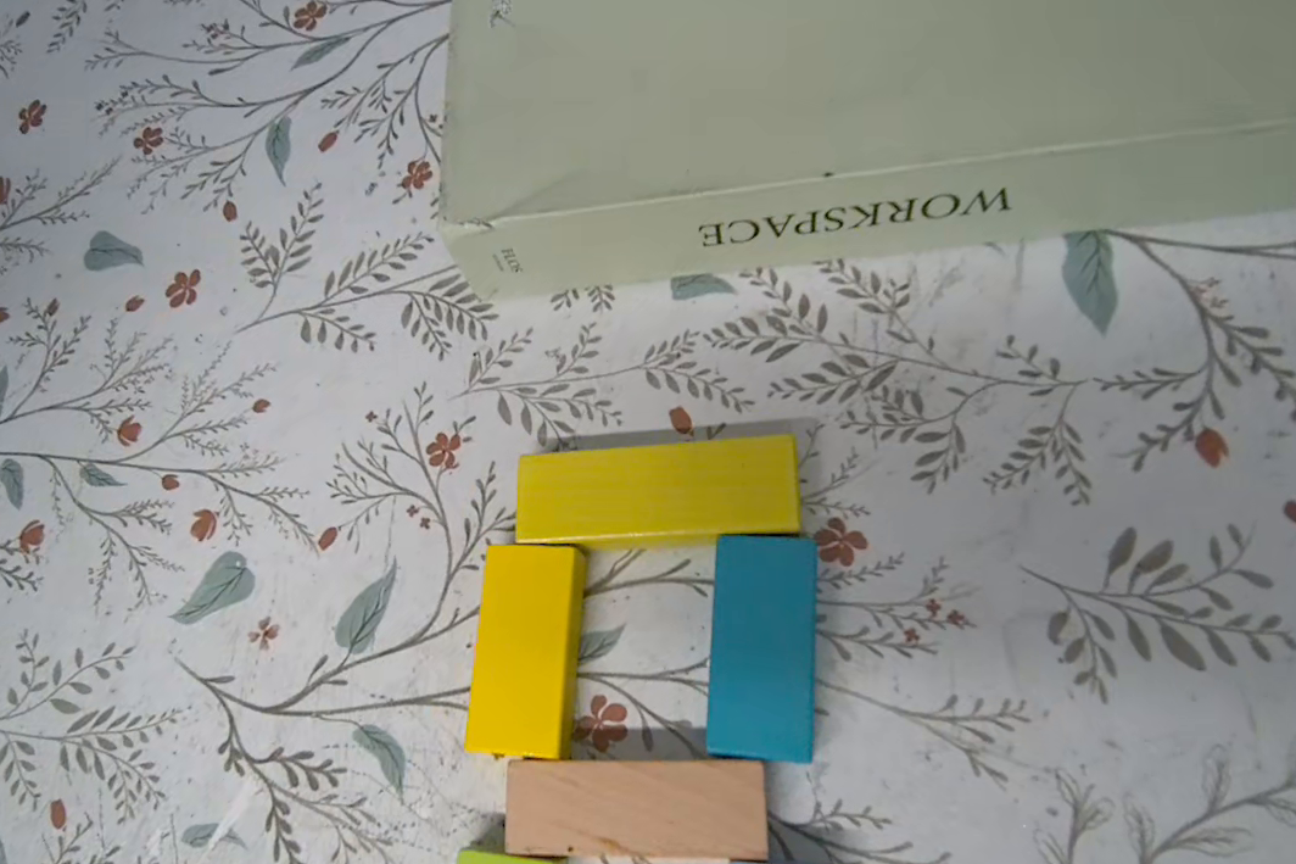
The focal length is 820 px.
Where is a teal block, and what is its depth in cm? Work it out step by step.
Location: (761, 645)
Endpoints: (712, 645), (815, 651)
Span in the image = √((815 − 712)² + (651 − 645)²) = 103 px
Physical span ≈ 3.0 cm
Depth = focal length × physical span ÷ span in the image = 820 × 3.0 ÷ 103 = 23.9 cm
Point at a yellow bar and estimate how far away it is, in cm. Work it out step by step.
Location: (658, 488)
Endpoints: (518, 504), (799, 483)
Span in the image = √((799 − 518)² + (504 − 483)²) = 282 px
Physical span ≈ 9.0 cm
Depth = focal length × physical span ÷ span in the image = 820 × 9.0 ÷ 282 = 26.2 cm
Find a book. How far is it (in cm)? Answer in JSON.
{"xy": [889, 1], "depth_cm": 25.9}
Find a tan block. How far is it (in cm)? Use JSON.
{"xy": [635, 809], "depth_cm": 23.5}
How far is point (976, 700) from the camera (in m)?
0.236
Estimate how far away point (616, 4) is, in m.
0.283
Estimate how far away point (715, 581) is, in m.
0.263
